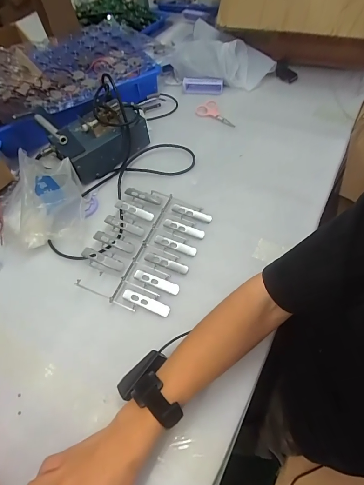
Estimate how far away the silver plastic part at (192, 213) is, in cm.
54.7
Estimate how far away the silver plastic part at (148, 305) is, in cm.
45.7
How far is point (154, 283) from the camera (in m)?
0.470
